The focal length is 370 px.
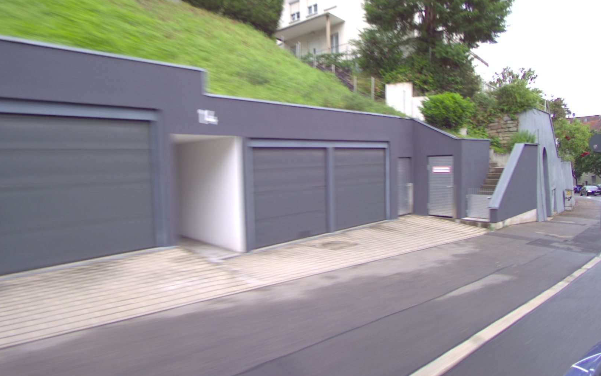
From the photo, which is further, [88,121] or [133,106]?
[133,106]

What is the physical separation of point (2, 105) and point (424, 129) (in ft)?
36.8

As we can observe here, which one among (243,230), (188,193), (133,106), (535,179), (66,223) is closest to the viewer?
(66,223)

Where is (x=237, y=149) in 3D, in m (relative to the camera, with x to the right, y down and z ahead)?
(-1.37, -0.80, 7.89)

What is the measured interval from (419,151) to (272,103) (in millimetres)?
6433

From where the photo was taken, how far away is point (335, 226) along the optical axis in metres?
10.1

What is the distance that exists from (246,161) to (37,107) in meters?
3.80

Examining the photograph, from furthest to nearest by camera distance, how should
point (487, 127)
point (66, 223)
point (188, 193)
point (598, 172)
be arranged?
point (598, 172) → point (487, 127) → point (188, 193) → point (66, 223)

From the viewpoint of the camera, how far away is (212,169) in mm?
8696

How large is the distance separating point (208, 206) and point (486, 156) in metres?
9.60

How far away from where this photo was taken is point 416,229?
1023 centimetres

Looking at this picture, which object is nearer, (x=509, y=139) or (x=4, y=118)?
(x=4, y=118)

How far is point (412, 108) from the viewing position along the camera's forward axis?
47.4 ft

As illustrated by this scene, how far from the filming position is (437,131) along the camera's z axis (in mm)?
12163

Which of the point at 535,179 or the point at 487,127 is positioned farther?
the point at 487,127

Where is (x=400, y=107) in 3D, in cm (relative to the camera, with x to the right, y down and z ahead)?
(396, -307, 1460)

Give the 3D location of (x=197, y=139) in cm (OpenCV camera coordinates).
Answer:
(-256, -115, 897)

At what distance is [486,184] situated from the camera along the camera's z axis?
12572 mm

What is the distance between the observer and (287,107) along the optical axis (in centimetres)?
867

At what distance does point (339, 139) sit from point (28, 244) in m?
7.26

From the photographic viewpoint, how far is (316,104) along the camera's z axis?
9.33 m

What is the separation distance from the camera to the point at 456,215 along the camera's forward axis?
1194 cm

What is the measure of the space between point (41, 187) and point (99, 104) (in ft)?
5.00
